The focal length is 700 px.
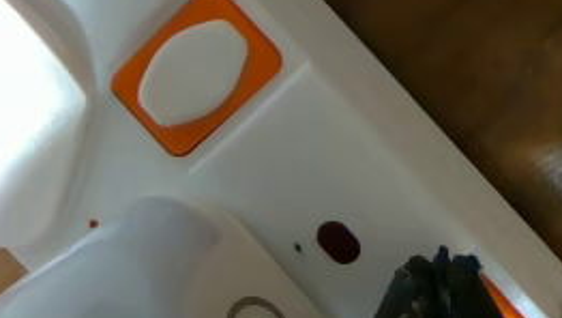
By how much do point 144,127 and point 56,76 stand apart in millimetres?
14

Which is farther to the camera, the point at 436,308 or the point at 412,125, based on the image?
the point at 412,125

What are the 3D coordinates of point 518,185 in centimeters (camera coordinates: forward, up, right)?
(11.5, -0.5, 4.0)

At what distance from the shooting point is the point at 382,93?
0.10 m

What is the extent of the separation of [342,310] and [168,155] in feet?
0.11

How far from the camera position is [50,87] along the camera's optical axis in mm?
107

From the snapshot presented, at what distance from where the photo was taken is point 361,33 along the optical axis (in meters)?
0.12

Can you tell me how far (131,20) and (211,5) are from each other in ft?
0.04

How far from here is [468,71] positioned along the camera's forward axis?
0.364ft

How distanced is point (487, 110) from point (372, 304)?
0.04 metres

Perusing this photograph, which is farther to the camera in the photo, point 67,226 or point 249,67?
point 67,226

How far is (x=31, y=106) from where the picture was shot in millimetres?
110

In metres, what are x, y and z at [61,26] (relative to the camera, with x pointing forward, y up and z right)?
(0.105, 0.019, -0.031)

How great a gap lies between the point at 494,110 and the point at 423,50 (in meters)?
0.01

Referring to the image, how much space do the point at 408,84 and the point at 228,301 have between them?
0.158 ft

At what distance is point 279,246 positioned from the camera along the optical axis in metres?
0.10

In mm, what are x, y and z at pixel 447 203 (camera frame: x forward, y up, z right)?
(99, -6, 24)

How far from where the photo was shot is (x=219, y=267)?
0.09m

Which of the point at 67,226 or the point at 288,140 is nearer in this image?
the point at 288,140

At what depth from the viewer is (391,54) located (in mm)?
116

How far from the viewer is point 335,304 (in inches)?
4.05
